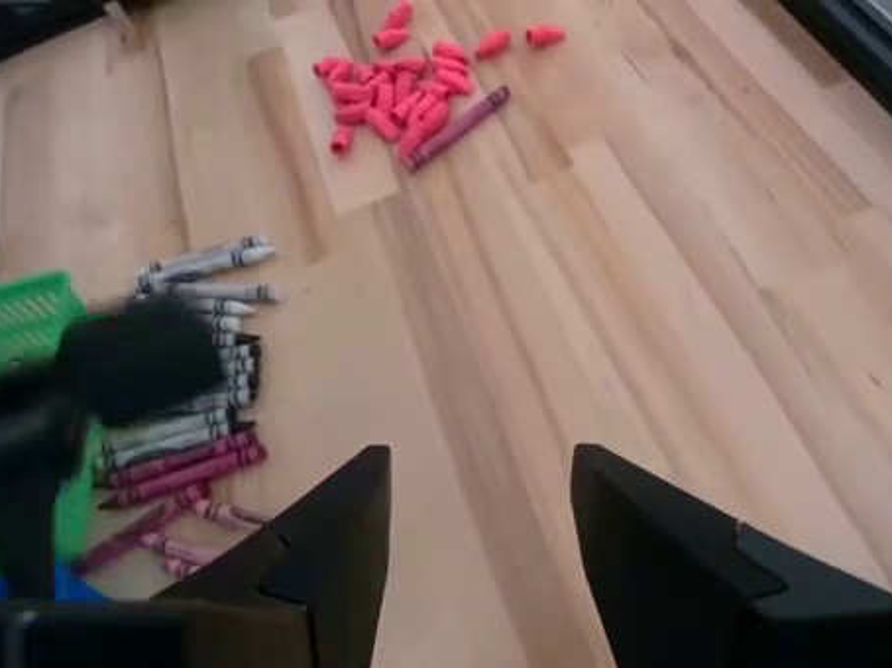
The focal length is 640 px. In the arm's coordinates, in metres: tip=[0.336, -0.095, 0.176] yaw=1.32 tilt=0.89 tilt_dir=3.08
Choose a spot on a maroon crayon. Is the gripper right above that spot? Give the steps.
Maroon crayon: at (460, 126)
Spot straight below the gripper: (550, 611)
Gap right in the image ≈ -0.028 m
Gap up in the image ≈ 0.274 m
Image right, in the arm's axes = (cos(yaw), sin(yaw)) = (cos(1.32), sin(1.32)) = (0.248, 0.969)
Image up, in the arm's axes = (-sin(yaw), cos(yaw)) = (-0.969, 0.248)
Move = gap right × image right + gap up × image up = -0.028 × (0.248, 0.969) + 0.274 × (-0.969, 0.248) = (-0.272, 0.041) m
Target = tip + move = (0.336, -0.095) + (-0.272, 0.041) = (0.064, -0.054) m
Length of the move = √((-0.272)² + 0.041²) = 0.275 m
Lined up (within 0.02 m)? 0.275 ≥ 0.02, so no
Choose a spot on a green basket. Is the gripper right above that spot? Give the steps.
Green basket: at (6, 321)
Spot straight below the gripper: (550, 611)
Gap right in the image ≈ -0.283 m
Gap up in the image ≈ 0.154 m
Image right, in the arm's axes = (cos(yaw), sin(yaw)) = (cos(1.32), sin(1.32)) = (0.248, 0.969)
Image up, in the arm's axes = (-sin(yaw), cos(yaw)) = (-0.969, 0.248)
Move = gap right × image right + gap up × image up = -0.283 × (0.248, 0.969) + 0.154 × (-0.969, 0.248) = (-0.219, -0.236) m
Target = tip + move = (0.336, -0.095) + (-0.219, -0.236) = (0.117, -0.331) m
Length of the move = √((-0.219)² + (-0.236)²) = 0.322 m
Lined up (within 0.02 m)? 0.322 ≥ 0.02, so no
